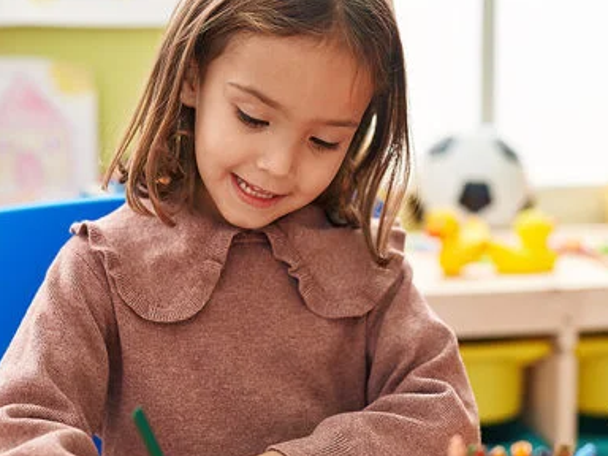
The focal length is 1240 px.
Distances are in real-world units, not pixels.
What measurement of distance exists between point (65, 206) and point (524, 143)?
1.50 metres

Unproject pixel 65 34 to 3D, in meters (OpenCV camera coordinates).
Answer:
(-0.42, -0.34, 2.22)

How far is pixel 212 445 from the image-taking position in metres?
1.02

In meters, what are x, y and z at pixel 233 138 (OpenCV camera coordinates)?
(-0.06, -0.07, 1.00)

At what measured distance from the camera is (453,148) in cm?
231

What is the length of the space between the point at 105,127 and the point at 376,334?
4.12 ft

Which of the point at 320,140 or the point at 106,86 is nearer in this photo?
the point at 320,140

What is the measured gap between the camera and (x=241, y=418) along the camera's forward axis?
1037 mm

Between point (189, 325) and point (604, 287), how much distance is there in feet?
3.47

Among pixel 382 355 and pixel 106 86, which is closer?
pixel 382 355

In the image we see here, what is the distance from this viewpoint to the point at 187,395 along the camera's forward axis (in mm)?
1023

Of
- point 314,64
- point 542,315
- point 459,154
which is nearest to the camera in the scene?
point 314,64

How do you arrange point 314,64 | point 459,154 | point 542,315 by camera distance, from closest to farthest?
1. point 314,64
2. point 542,315
3. point 459,154

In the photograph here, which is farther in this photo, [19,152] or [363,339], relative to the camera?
[19,152]

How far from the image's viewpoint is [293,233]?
1.09m

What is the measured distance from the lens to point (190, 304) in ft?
3.38

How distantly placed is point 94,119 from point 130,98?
9cm

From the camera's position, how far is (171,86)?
1.04 m

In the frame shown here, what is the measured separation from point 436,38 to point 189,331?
1.54 m

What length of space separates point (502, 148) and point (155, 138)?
136 centimetres

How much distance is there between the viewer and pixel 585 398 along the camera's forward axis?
6.75ft

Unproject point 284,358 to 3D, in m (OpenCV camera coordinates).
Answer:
(-0.02, 0.11, 1.06)

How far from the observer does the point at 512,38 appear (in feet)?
8.21
